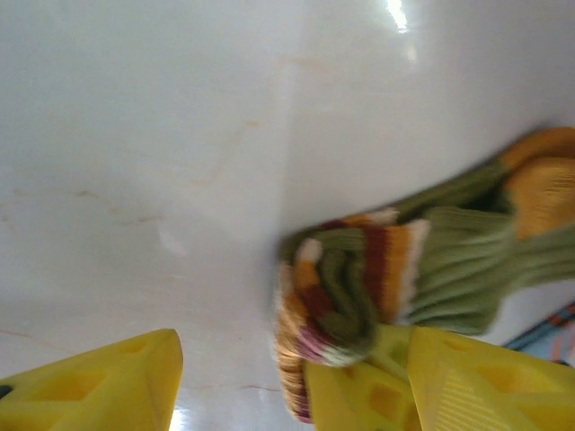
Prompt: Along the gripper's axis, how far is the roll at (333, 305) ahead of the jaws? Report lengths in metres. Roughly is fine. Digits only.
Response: 0.02

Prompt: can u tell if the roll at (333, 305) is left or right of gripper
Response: right

